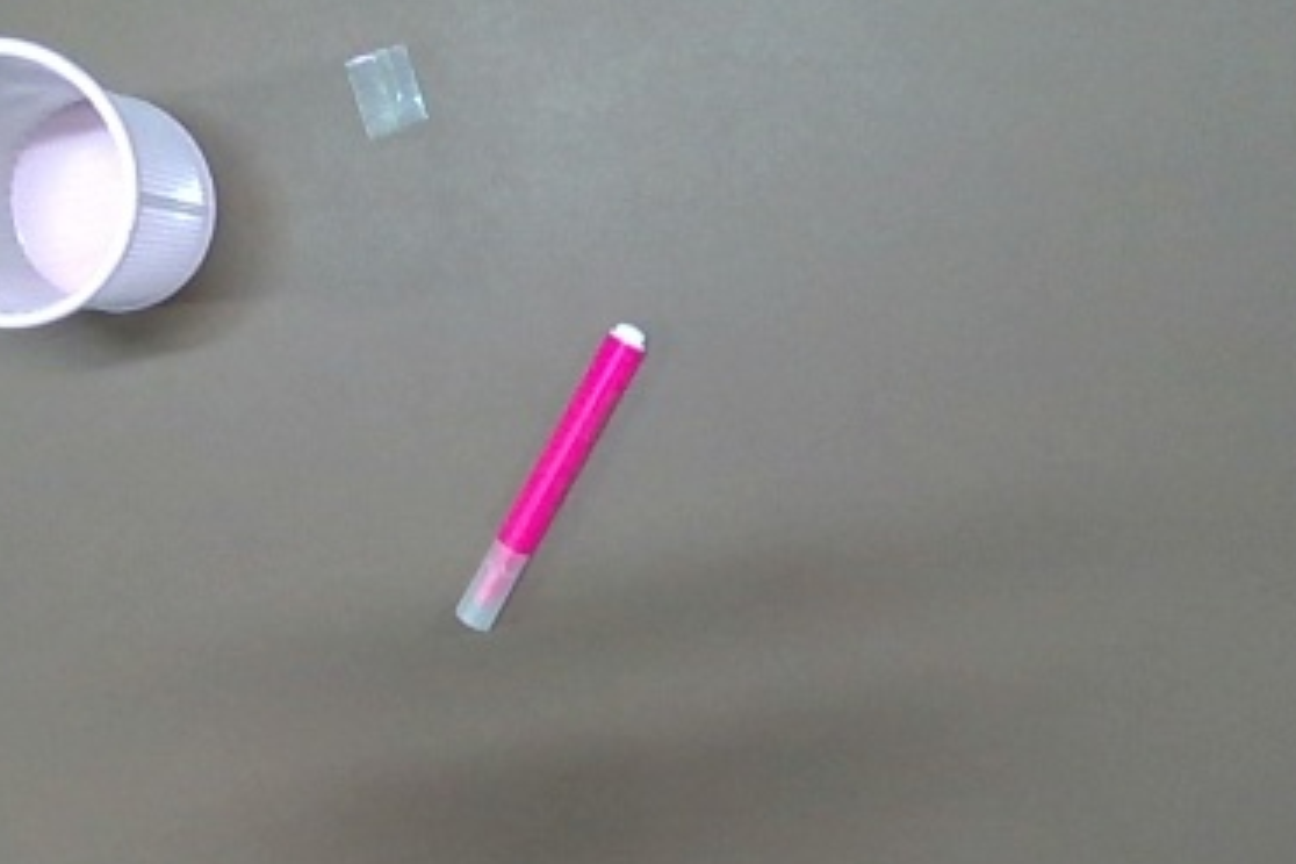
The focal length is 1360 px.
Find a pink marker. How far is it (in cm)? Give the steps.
Position in the image: (618, 364)
Edge pixels: (468, 626), (635, 329)
Span in the image = √((635 − 468)² + (626 − 329)²) = 341 px
True span ≈ 13.3 cm
Depth = focal length × true span / span in the image = 1360 × 13.3 / 341 = 53.0 cm
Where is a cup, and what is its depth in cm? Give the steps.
Position in the image: (36, 193)
Edge pixels: (40, 47), (40, 322)
Span in the image = 322 − 47 = 275 px
True span ≈ 9.3 cm
Depth = focal length × true span / span in the image = 1360 × 9.3 / 275 = 46.0 cm
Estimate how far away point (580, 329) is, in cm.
51.4
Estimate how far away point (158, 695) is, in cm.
55.5
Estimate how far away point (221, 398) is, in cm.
53.2
